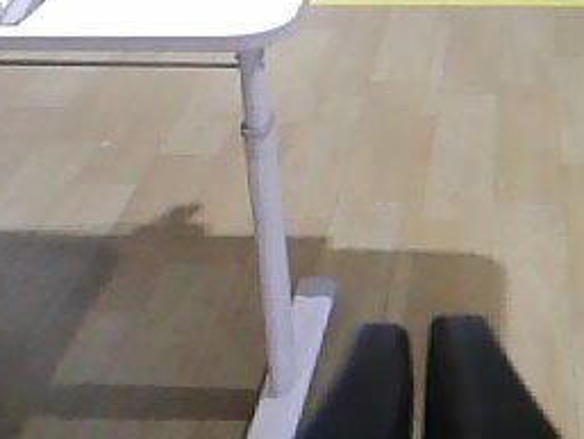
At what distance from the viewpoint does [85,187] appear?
6.761 feet

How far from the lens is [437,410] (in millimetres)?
99

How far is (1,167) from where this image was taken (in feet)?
7.059

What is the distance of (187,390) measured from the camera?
5.144ft

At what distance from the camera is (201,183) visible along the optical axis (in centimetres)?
203.8

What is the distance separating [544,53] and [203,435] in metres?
1.300

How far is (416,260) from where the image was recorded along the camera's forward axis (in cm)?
178.3

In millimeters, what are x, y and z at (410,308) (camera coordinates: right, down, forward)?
(177, 133, 1685)

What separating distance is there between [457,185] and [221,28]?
1.069 metres

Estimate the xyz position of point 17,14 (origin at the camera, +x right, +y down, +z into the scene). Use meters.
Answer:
(-0.239, -0.180, 1.010)

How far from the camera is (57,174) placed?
6.921ft

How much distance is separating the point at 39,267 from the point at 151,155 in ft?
1.229

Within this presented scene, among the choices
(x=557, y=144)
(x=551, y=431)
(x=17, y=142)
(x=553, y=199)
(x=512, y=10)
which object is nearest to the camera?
(x=551, y=431)

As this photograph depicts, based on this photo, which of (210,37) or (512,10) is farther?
(512,10)

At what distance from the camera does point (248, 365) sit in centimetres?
159.7

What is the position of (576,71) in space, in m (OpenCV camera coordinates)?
(0.601, -0.311, 2.320)

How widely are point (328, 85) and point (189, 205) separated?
1.705 feet

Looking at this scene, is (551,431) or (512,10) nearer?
(551,431)

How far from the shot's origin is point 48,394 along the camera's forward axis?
1.592 meters

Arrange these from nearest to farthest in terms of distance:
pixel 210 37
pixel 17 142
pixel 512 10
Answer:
pixel 210 37 < pixel 17 142 < pixel 512 10

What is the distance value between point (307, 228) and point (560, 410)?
1.916 feet

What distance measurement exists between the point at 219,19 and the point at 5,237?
1049 mm
